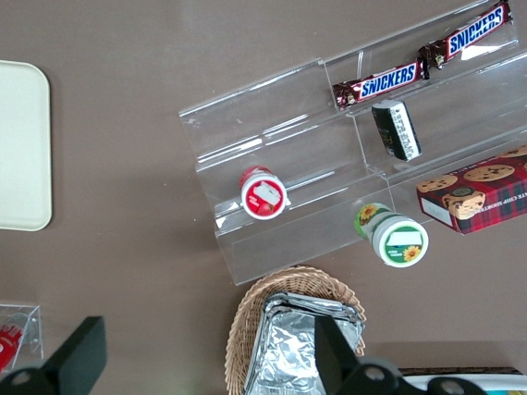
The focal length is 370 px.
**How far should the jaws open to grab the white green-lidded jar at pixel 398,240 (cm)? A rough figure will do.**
approximately 5 centimetres

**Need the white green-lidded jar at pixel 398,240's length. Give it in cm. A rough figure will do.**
approximately 9 centimetres

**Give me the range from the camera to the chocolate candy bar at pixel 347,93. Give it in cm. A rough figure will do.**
approximately 50 centimetres

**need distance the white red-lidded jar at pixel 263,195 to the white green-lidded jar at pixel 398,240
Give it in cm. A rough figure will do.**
approximately 14 centimetres

